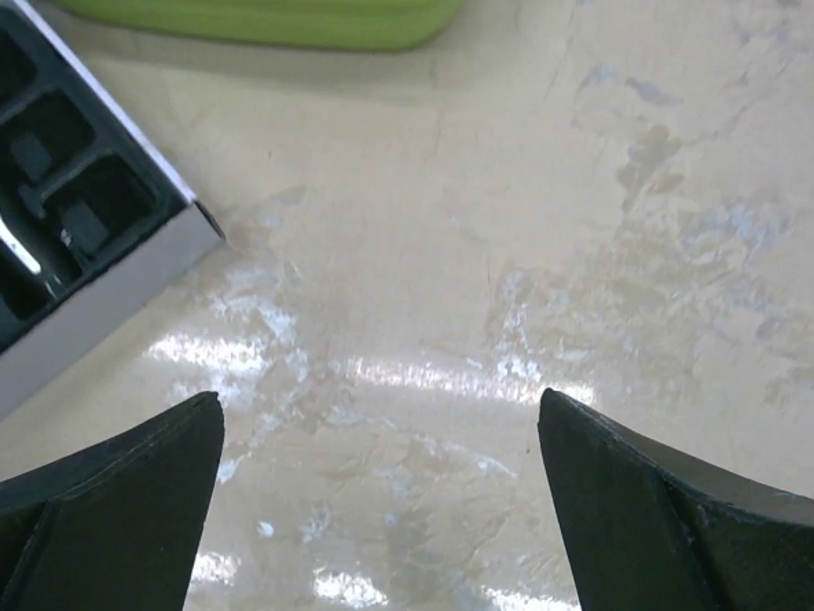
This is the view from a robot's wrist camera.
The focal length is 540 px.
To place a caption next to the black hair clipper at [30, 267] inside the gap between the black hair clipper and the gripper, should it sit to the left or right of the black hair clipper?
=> Right.
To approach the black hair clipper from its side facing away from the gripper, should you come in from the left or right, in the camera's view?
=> Left.
